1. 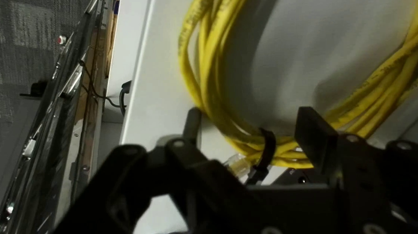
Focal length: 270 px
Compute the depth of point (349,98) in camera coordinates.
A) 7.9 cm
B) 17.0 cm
B
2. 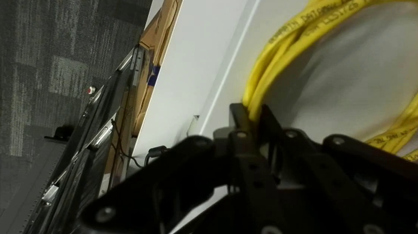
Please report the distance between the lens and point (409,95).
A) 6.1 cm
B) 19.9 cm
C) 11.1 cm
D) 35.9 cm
B
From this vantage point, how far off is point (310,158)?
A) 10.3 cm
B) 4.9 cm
A
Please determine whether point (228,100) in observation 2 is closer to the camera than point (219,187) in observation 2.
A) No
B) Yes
A
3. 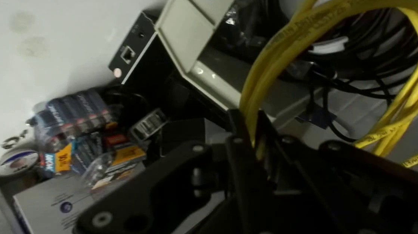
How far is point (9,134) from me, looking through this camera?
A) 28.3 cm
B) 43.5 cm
A
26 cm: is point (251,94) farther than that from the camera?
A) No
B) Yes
A
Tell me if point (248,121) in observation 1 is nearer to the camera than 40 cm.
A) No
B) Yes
B
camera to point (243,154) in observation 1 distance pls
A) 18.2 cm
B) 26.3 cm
A
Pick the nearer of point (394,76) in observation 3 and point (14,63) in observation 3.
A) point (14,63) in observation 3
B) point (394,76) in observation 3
A
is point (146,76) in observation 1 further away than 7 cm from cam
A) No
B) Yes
B
